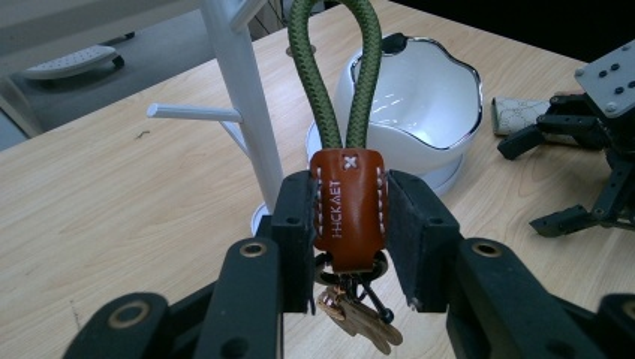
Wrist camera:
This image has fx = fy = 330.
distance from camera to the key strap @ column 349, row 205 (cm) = 9.2
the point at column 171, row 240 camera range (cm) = 29.8
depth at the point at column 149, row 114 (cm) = 15.5
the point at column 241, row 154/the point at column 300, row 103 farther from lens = point at column 300, row 103
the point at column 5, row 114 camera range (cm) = 110.9
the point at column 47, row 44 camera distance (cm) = 113.7
